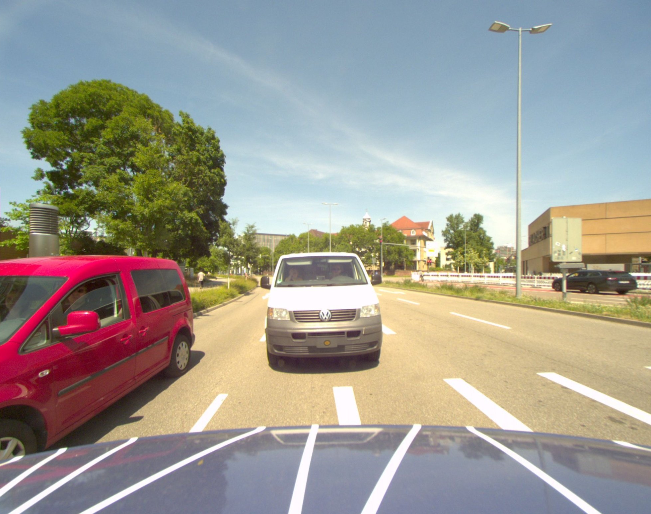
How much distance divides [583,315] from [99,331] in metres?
12.0

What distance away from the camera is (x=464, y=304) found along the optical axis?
13957 millimetres

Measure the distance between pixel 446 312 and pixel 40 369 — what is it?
1146cm

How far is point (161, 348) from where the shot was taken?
3880 mm

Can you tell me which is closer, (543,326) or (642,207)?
(543,326)

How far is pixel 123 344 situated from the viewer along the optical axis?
317 centimetres

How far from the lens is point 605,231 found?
94.3ft

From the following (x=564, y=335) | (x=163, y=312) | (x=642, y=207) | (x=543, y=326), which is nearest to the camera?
(x=163, y=312)

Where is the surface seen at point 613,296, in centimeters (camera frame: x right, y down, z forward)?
(1629, 231, 1765)

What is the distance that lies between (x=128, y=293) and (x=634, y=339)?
9.90m

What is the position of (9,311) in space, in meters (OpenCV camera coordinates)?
(-3.38, 0.59, 3.07)

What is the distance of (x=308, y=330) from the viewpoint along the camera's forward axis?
4400 millimetres

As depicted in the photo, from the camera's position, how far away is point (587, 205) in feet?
96.3

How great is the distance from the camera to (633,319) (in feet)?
27.0

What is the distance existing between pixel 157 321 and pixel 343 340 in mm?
2539

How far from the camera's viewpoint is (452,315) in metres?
10.8

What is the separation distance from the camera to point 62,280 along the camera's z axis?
2865 millimetres

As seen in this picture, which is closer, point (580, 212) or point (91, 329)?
point (91, 329)

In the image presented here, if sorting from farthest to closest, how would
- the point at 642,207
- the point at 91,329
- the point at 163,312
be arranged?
the point at 642,207 > the point at 163,312 > the point at 91,329

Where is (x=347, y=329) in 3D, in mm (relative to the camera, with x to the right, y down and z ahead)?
(306, 1057, 4336)

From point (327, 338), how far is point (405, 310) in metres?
8.79

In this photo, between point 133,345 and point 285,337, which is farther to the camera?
point 285,337

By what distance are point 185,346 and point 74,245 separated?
3659cm
